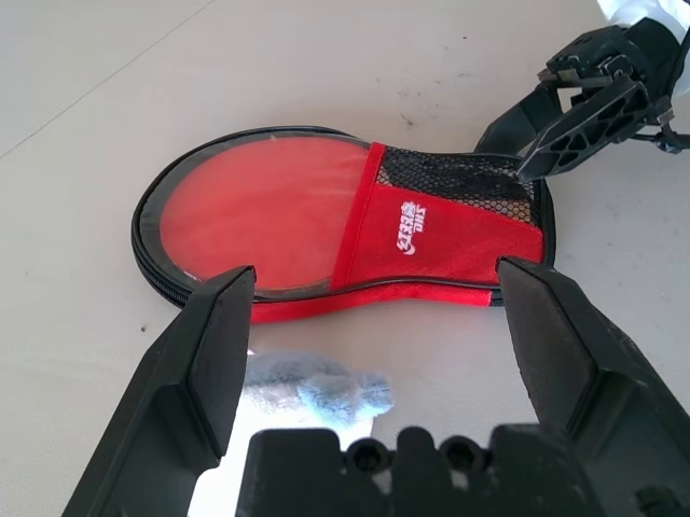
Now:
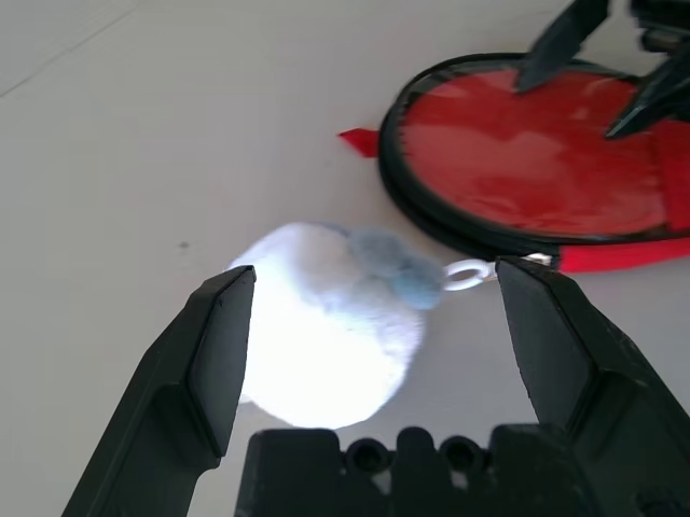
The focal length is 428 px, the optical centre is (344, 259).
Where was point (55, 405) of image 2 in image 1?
[21, 495]
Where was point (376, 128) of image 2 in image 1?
hidden
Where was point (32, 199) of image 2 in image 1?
out of view
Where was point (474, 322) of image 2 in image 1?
[418, 362]
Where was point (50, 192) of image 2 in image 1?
[6, 279]
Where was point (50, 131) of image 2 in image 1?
[3, 218]
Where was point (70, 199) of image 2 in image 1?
[28, 284]
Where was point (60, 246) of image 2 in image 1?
[20, 331]
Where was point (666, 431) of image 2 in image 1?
on the gripper
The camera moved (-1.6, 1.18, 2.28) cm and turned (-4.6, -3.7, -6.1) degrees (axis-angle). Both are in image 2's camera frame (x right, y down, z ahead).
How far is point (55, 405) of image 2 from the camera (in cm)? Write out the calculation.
Match in image 1: (21, 495)
Lens distortion: small
With the camera's turn undone = (21, 495) rotated by (4.6, 3.7, 6.1) degrees = (53, 412)
Disparity in y = 412 - 405 = 7 px, too small to triangulate
Estimated depth ≈ 20.9 cm
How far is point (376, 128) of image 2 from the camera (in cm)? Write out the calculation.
Match in image 1: hidden, so can't triangulate
Estimated depth ≈ 31.9 cm
